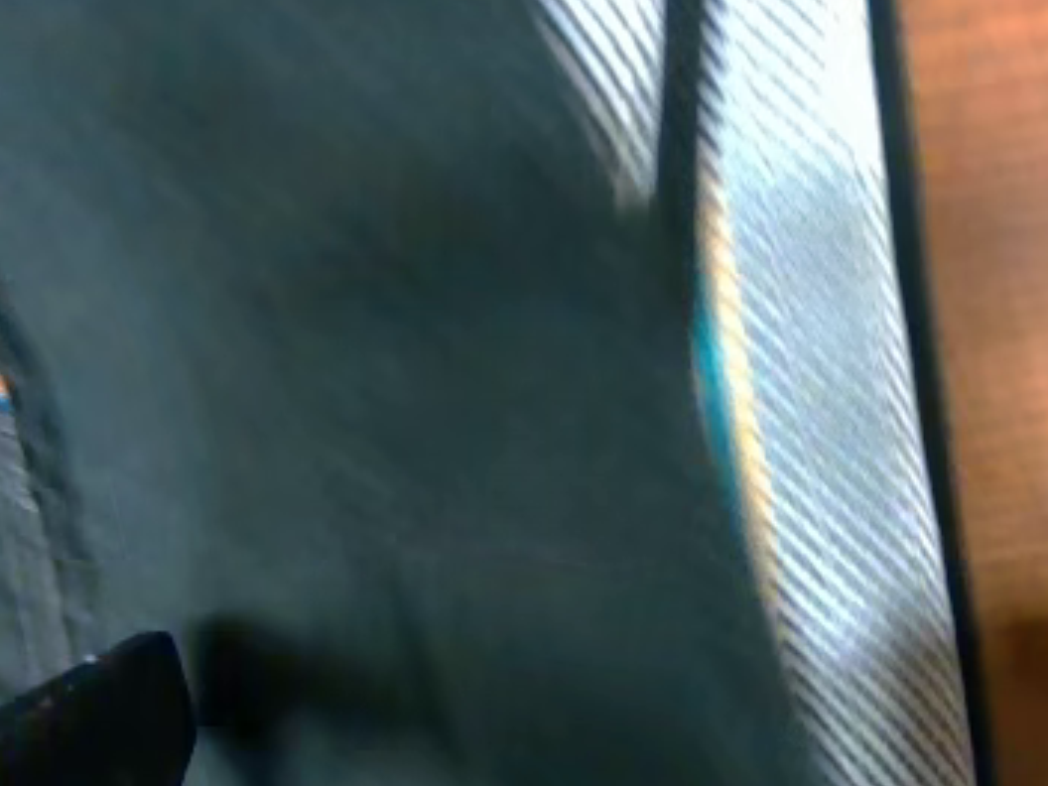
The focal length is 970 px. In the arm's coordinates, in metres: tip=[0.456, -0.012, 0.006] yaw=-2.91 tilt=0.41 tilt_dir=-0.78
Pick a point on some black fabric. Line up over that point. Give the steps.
Black fabric: at (141, 69)
Spot straight below the gripper: (690, 648)
Error right in the picture ≈ -0.062 m
Error up in the picture ≈ 0.063 m
Picture right, in the arm's axes = (cos(yaw), sin(yaw)) = (cos(-2.91), sin(-2.91)) = (-0.973, -0.230)
Picture up, in the arm's axes = (-sin(yaw), cos(yaw)) = (0.230, -0.973)
Move = error right * picture right + error up * picture up = -0.062 * (-0.973, -0.230) + 0.063 * (0.230, -0.973) = (0.075, -0.047) m
Goal = tip + move = (0.456, -0.012) + (0.075, -0.047) = (0.531, -0.059) m
Distance to move = sqrt(0.075^2 + (-0.047)^2) = 0.089 m
Lined up before moving (within 0.02 m)? 0.089 >= 0.02, so no
